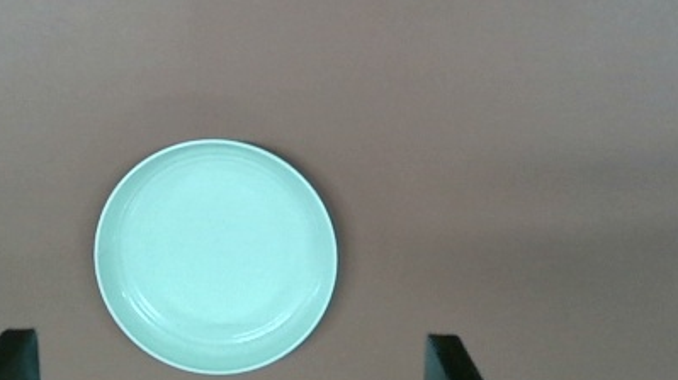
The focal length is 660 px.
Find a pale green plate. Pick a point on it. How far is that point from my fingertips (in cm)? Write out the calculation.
Where the fingertips would meet: pixel (237, 348), depth ≈ 16.4 cm
Pale green plate: pixel (214, 234), depth ≈ 55.5 cm
Ahead = object depth − fingertip depth = 55.5 − 16.4 = 39.1 cm
Right of the fingertips ≈ -4.5 cm
Down from the fingertips ≈ 4.6 cm
Total distance = √(ahead² + right² + down²) = √(39.1² + (-4.5)² + 4.6²) = 39.6 cm
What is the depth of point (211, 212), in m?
0.553
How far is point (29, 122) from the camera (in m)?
0.557
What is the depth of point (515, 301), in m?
0.551
